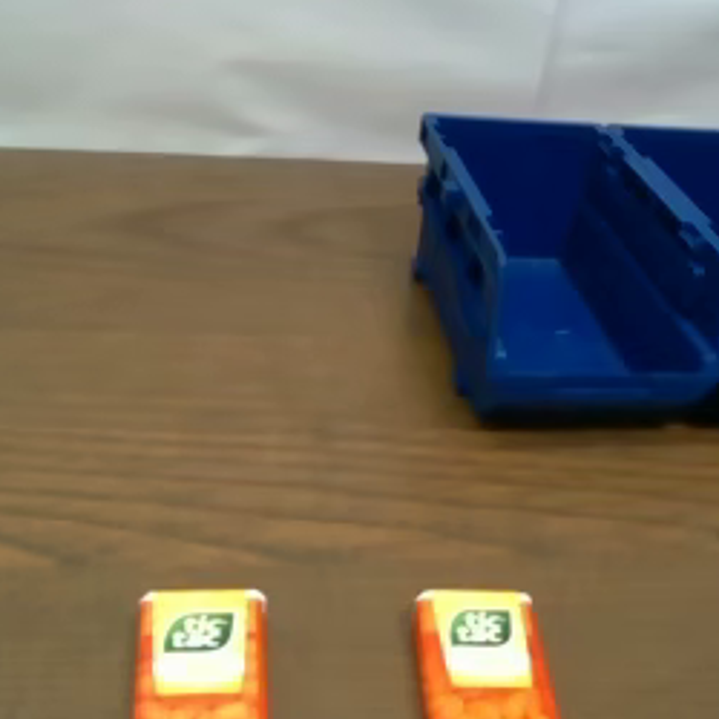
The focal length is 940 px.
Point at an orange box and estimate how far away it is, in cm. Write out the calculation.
Location: (493, 714)
Edge pixels: (427, 706), (549, 689)
Size in pixels = sqrt((549 - 427)^2 + (706 - 689)^2) = 123 px
Actual size: about 3.6 cm
Distance = focal length * actual size / size in pixels = 940 * 3.6 / 123 = 27.5 cm
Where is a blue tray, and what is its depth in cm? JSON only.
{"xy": [708, 271], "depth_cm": 37.2}
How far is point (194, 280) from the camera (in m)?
0.471
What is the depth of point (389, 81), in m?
0.587
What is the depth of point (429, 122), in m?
0.457
